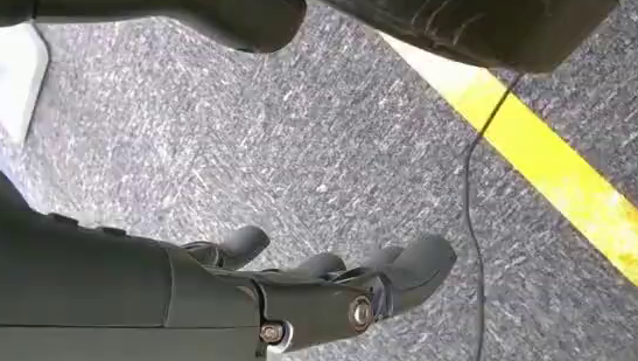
- the spot at (448, 83) observed depth: 0.51 m
- the spot at (467, 139) depth from viewpoint: 0.51 m
- more distant of the spot at (50, 181) / the spot at (547, 54): The spot at (50, 181)
- depth to the spot at (387, 125): 0.55 m
- 3D distance between the spot at (256, 180) and the spot at (566, 209): 0.37 m
- camera depth of the spot at (256, 180): 0.67 m
- the spot at (566, 209) distance to camera: 0.47 m
